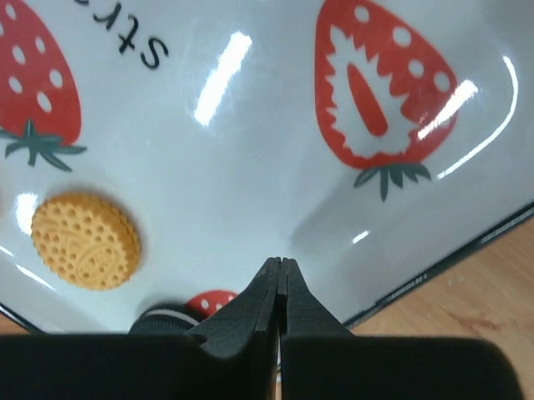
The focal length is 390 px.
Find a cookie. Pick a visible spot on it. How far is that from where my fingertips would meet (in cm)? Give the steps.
Where the fingertips would meet: at (282, 266), depth ≈ 14.9 cm
Cookie: at (84, 233), depth ≈ 16.9 cm
Forward = object depth − fingertip depth = 16.9 − 14.9 = 2.0 cm
Right of the fingertips ≈ -8.7 cm
Down from the fingertips ≈ -1.2 cm
Straight-line distance = √(forward² + right² + down²) = √(2.0² + (-8.7)² + (-1.2)²) = 9.0 cm
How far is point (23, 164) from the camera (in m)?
0.167
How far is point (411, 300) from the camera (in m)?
0.171
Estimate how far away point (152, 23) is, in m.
0.129
